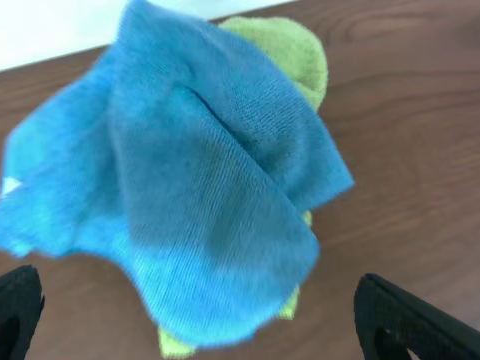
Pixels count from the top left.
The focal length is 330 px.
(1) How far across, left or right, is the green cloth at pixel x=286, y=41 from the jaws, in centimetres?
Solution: 6.5 right
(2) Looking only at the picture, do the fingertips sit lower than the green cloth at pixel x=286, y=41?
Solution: yes
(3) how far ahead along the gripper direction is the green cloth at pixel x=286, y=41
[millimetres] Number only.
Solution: 184
